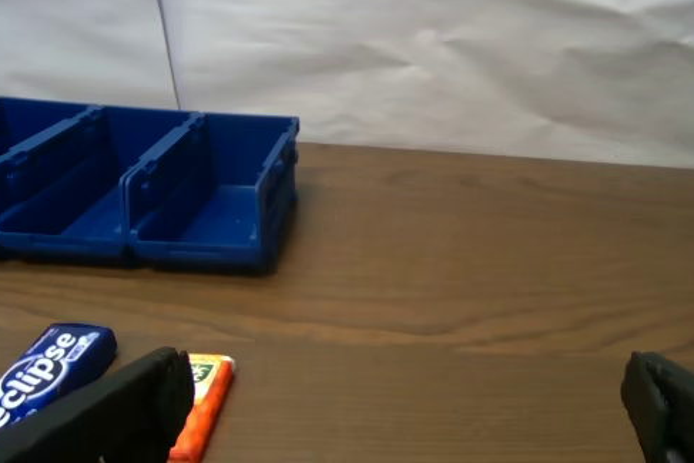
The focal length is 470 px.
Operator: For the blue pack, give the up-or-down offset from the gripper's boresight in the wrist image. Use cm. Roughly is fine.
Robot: down: 13
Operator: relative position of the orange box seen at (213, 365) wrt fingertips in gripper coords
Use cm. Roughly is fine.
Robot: left: 12, then down: 14, then forward: 13
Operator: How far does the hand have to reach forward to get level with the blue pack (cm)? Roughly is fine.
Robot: 12
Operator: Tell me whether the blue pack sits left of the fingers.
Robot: Yes.
